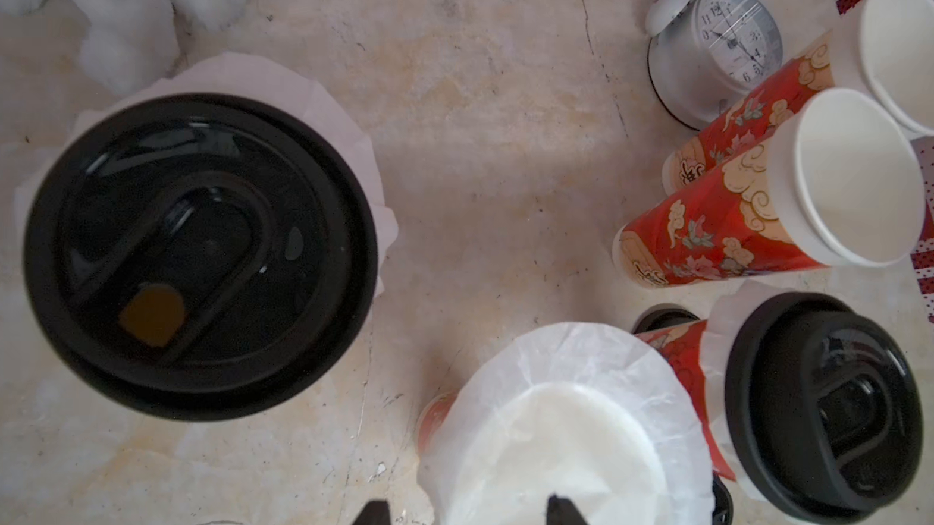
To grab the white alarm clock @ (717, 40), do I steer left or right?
Right
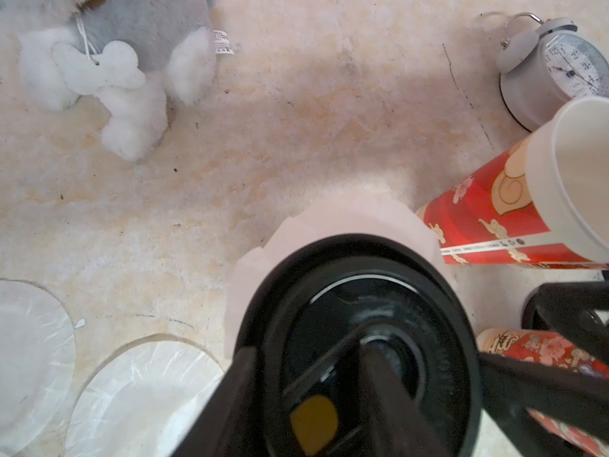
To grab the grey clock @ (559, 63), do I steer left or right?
Right
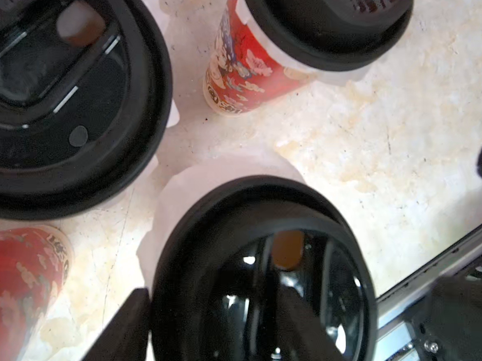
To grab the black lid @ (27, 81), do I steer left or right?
Left
